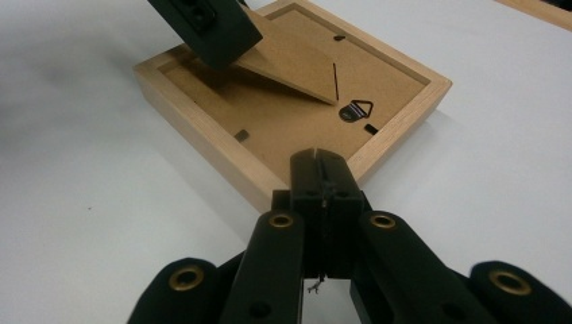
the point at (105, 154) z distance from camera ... 153 millimeters
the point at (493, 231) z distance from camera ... 143 millimeters
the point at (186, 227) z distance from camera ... 134 millimeters
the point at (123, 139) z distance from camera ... 159 millimeters
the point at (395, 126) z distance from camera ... 136 millimeters
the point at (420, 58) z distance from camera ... 218 millimeters
